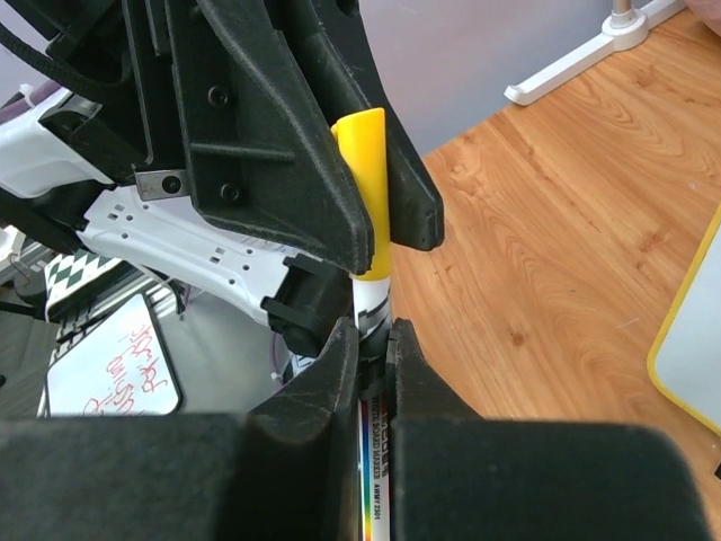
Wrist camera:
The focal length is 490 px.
Q1. depth of the marker barrel @ (374, 295)
(a) 0.061 m (b) 0.030 m (c) 0.126 m
A1. c

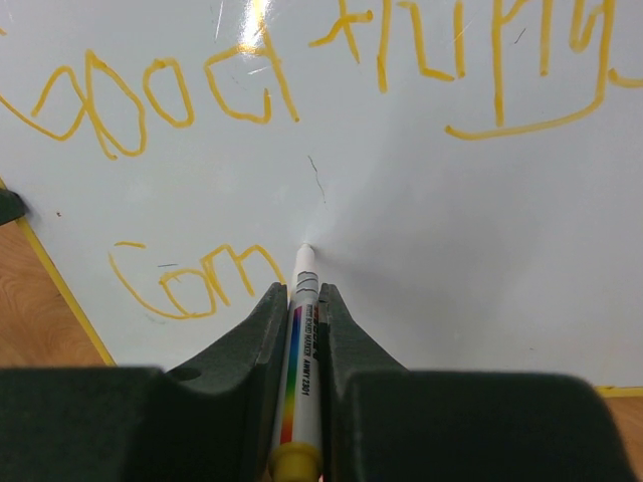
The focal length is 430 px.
Q2. depth of pixel (179, 78)
(a) 0.169 m (b) 0.302 m (c) 0.095 m
A2. a

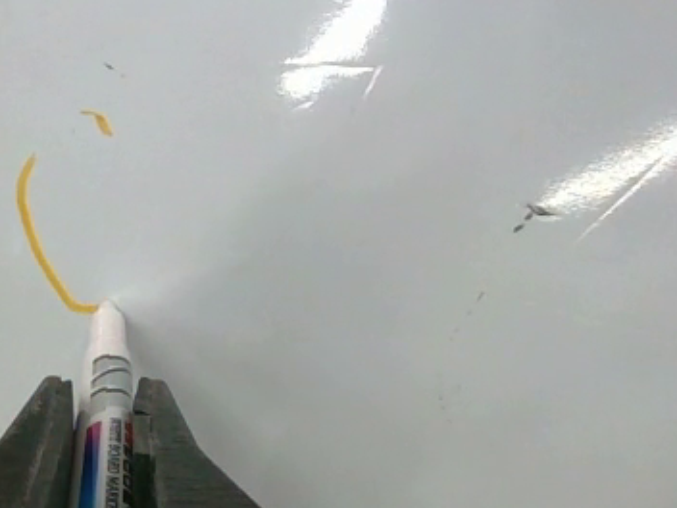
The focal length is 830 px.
Q3. depth of the whiteboard @ (489, 220)
(a) 0.264 m (b) 0.577 m (c) 0.390 m (d) 0.178 m
A3. d

